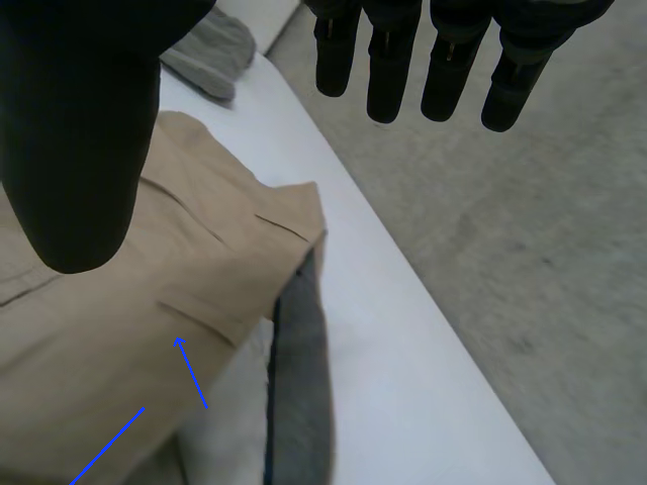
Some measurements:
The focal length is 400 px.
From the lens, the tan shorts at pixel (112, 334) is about 229 millimetres away.
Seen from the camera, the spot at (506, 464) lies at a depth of 465 millimetres.
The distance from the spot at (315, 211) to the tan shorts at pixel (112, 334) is 249 millimetres.
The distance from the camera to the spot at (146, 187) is 330 millimetres.
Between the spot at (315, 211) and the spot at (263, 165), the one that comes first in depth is the spot at (315, 211).
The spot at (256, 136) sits 573 millimetres from the camera.
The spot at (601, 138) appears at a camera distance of 504 millimetres.
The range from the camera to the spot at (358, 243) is 578 millimetres.
